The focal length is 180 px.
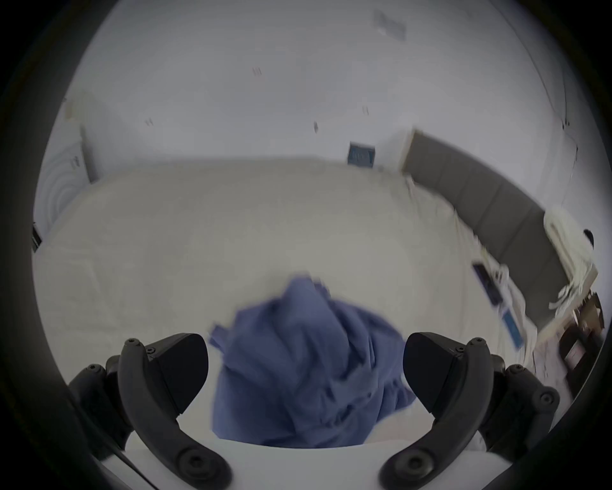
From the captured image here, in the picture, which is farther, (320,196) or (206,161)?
(206,161)

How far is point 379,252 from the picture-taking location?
0.40 meters

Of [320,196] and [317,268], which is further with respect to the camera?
[320,196]

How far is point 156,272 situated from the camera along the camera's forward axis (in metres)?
0.26

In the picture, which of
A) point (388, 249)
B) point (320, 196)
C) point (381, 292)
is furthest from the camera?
point (320, 196)

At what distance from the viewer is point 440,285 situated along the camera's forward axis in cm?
35.1

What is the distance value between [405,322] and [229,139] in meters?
1.08

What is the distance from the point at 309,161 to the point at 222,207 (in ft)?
1.82

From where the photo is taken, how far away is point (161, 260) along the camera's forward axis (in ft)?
0.94

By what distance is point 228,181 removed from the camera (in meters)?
0.56

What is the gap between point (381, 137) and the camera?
36.52 inches

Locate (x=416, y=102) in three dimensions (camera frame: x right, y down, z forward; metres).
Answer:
(0.695, -0.905, 0.760)

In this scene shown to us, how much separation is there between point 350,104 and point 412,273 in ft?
3.07

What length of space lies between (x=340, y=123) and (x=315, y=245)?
84.7cm

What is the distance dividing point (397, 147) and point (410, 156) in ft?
0.44

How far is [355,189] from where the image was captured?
64.2cm

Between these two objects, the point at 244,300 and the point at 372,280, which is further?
the point at 372,280

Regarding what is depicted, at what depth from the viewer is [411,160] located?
88.3 cm

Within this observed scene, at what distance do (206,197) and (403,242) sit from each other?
0.57 metres

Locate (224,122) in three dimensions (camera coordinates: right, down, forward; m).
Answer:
(-0.433, -0.654, 0.746)

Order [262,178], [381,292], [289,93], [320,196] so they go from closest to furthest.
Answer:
[381,292]
[320,196]
[262,178]
[289,93]

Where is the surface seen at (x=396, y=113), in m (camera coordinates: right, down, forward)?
(0.549, -0.807, 0.819)

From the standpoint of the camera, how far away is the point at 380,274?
0.35m
